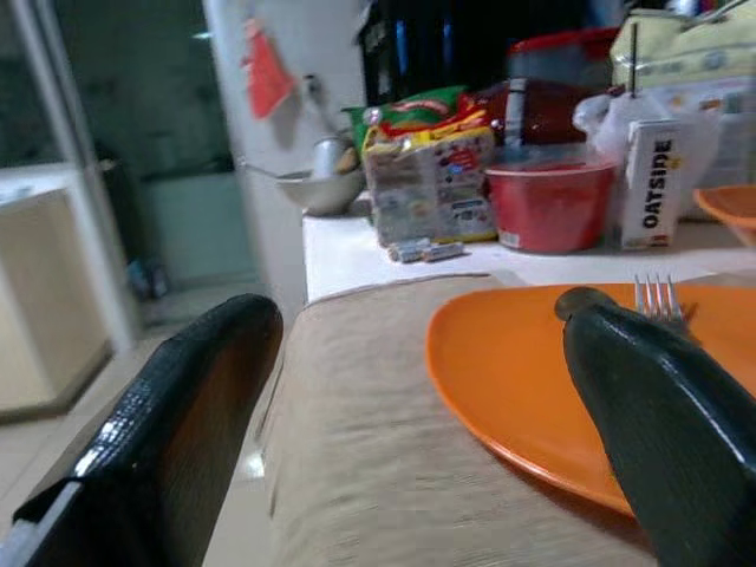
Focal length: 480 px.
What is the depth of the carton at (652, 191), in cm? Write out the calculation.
Real span ≈ 11.4 cm
Edge pixels: (647, 247), (659, 120)
Span in pixels = √((659 - 647)² + (247 - 120)²) = 128 px
Distance = focal length × real span / span in pixels = 480 × 11.4 / 128 = 42.8 cm
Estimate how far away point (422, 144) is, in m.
0.514
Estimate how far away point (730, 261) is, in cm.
39.8
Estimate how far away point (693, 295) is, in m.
0.313
